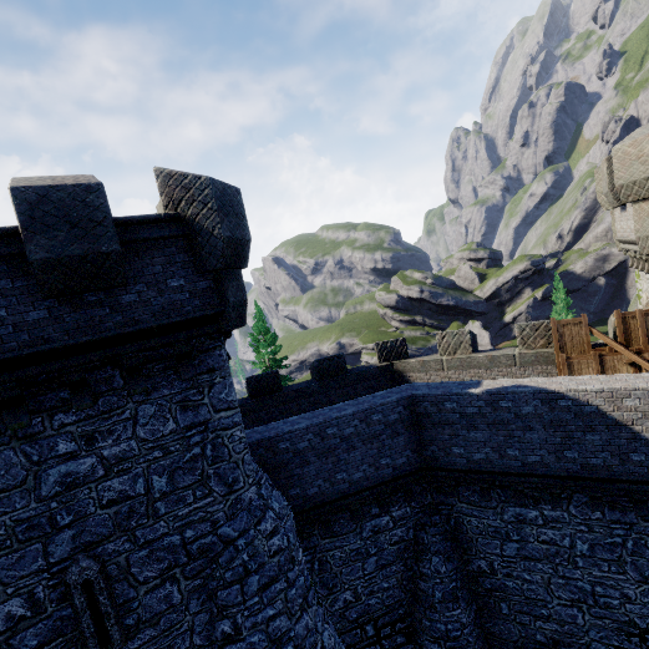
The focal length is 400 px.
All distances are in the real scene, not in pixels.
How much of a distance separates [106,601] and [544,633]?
528 inches

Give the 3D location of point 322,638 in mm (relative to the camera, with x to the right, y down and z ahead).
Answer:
(-65, 8002, 9966)

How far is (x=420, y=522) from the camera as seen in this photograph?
1371cm

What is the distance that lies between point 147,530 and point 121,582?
1.07 m

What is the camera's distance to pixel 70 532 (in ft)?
24.9

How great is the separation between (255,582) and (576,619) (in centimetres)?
1051

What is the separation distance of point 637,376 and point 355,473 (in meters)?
8.25

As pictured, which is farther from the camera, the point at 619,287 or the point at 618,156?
the point at 619,287

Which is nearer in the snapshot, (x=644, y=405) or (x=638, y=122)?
(x=644, y=405)

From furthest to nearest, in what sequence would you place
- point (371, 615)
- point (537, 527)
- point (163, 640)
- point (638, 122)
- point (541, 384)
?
point (638, 122)
point (371, 615)
point (537, 527)
point (541, 384)
point (163, 640)

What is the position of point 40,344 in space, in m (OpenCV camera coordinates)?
(-4.97, 0.36, 6.98)

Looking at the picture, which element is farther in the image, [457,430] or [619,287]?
[619,287]

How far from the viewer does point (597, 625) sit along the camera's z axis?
39.4 feet

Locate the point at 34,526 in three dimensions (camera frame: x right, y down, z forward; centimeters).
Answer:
(-537, 374, 730)

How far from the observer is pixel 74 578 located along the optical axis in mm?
7510

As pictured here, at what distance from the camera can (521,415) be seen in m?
11.4

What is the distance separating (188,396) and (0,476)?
11.3 ft

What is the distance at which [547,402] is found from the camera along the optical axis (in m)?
11.0

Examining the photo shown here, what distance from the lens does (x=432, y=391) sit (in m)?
12.6

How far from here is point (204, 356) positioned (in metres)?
8.91

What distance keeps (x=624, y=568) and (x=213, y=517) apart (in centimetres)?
1175

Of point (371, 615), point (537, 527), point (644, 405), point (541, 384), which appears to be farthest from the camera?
point (371, 615)

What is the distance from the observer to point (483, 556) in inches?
524
